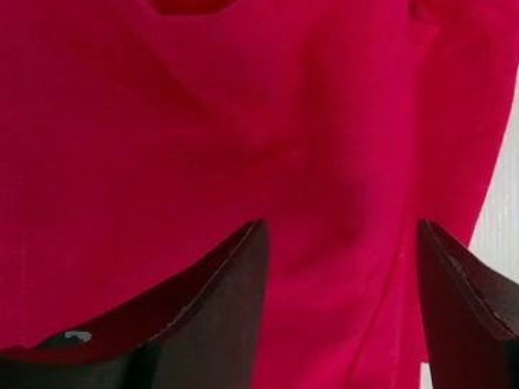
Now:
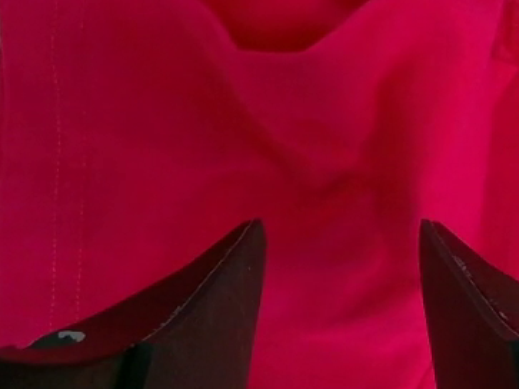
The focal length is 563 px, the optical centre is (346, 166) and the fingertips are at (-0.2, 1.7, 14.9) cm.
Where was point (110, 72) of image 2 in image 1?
[39, 49]
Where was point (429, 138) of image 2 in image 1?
[355, 95]
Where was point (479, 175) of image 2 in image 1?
[407, 131]
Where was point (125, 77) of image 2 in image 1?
[54, 54]
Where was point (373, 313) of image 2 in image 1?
[317, 272]
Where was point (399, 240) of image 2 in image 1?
[334, 196]
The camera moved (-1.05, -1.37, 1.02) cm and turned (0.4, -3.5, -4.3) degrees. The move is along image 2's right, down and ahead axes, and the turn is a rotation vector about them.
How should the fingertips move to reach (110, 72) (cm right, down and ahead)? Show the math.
Match in image 1: (39, 49)
Lens distortion: small
Without the rotation = (39, 49) rotated by (-0.4, 3.5, 4.3) degrees = (92, 36)
Disparity in y = 36 - 72 = -36 px
Pixels from centre = 36 - 166 = -130 px
Depth = (focal length × move down - pixels from centre × move ahead) / disparity = (563 × (-1.37) - (-130) × 1.02) / (-36) = (-771.31 - (-132.6)) / (-36) = -638.71 / (-36) = 17.7 cm
Right of the camera = (x - centre x) × depth / focal length = (110 - 346) × 17.7 / 563 = -7.4 cm
Down from the camera = (y - centre y) × depth / focal length = (72 - 166) × 17.7 / 563 = -3.0 cm
From the fingertips = (right, down, depth) - fingertips = (-7.4, -3.0, 17.7) - (-0.2, 1.7, 14.9) = (-7.2, -4.7, 2.8) cm
Would closing now pinch that exact spot? no
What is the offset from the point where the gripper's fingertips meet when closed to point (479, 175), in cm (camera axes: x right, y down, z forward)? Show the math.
Match in image 1: (407, 131)
Lens distortion: small
Without the rotation = (407, 131) rotated by (-0.4, 3.5, 4.3) degrees = (444, 141)
Disparity in x = 444 - 479 = -35 px
Pixels from centre = 444 - 346 = 98 px
Depth = (focal length × move right - pixels from centre × move ahead) / disparity = (563 × (-1.05) - 98 × 1.02) / (-35) = (-591.15 - 99.96) / (-35) = -691.11 / (-35) = 19.7 cm
Right of the camera = (x - centre x) × depth / focal length = (479 - 346) × 19.7 / 563 = 4.7 cm
Down from the camera = (y - centre y) × depth / focal length = (175 - 166) × 19.7 / 563 = 0.3 cm
From the fingertips = (right, down, depth) - fingertips = (4.7, 0.3, 19.7) - (-0.2, 1.7, 14.9) = (4.9, -1.4, 4.8) cm
Would closing now pinch that exact spot? no
